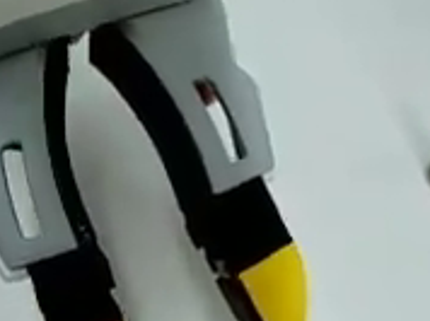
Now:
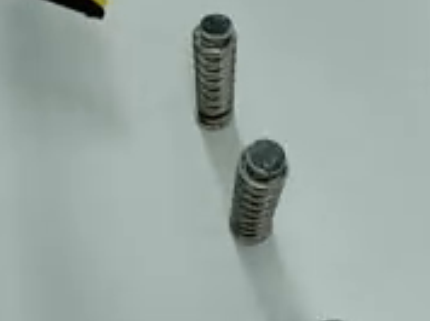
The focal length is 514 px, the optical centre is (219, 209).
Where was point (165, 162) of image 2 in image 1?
[406, 221]
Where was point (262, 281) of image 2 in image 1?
out of view
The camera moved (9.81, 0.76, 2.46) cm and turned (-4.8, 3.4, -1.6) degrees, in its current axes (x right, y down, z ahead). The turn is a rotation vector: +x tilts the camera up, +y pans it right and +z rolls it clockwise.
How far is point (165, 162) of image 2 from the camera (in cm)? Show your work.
In image 1: (406, 221)
Lens distortion: too large to triangulate
Estimated depth ~ 21.3 cm
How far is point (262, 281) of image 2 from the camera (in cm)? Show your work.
In image 1: out of view, so can't triangulate
Estimated depth ~ 19.5 cm
